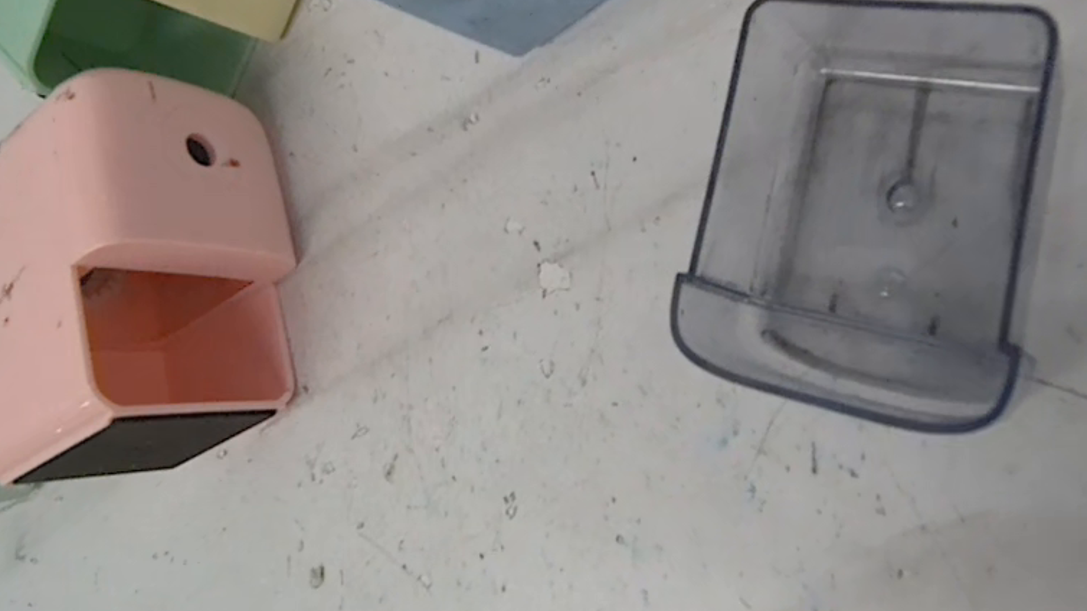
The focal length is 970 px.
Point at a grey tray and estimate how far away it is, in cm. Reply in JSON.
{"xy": [877, 212], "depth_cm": 17.9}
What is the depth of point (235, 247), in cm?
23.4
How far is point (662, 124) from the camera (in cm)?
20.5
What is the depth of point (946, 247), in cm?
17.3
